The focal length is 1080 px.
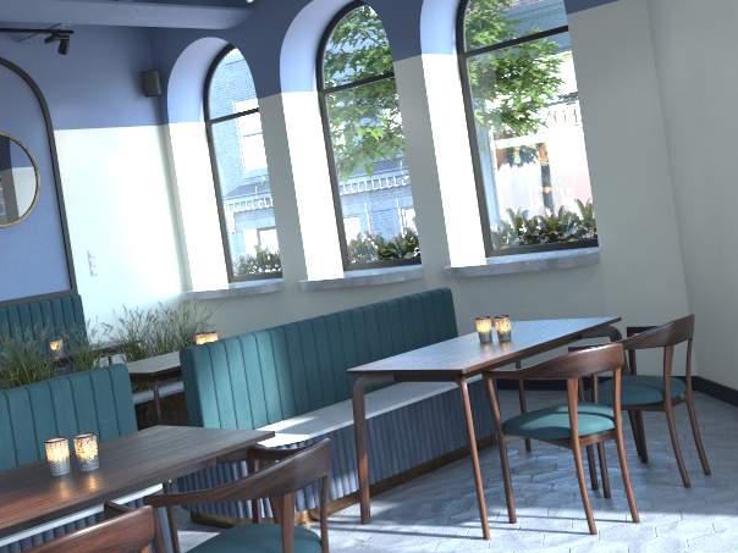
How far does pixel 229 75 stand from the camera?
1073 cm

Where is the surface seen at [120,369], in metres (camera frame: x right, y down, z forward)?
(-1.18, 0.44, 5.07)

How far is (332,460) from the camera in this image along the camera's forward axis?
218 inches

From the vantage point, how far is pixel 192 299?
10.3 m

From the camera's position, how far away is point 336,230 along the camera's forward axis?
10033 mm

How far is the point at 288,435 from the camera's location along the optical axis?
543cm

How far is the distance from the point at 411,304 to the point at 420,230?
215cm

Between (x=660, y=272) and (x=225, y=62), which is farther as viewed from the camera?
(x=225, y=62)

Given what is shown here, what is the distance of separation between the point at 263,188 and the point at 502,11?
124 inches

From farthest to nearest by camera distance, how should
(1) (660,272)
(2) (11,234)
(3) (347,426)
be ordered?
(2) (11,234) → (1) (660,272) → (3) (347,426)

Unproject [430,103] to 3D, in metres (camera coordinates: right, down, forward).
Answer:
(0.48, -1.37, 8.61)

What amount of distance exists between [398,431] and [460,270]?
2540 mm

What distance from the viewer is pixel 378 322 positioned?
6494mm

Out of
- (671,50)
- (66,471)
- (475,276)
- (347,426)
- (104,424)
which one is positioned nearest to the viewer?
(66,471)

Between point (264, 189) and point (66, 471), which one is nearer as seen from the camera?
point (66, 471)

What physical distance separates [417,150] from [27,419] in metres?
4.76

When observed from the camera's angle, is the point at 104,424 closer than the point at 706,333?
Yes

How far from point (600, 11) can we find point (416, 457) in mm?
3463

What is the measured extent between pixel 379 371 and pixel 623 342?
1.16m

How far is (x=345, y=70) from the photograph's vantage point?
975 cm

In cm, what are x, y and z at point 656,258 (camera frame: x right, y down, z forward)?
(195, -13, 754)

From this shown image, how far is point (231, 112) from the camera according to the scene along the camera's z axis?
35.4 ft

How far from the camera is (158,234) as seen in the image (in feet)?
34.8
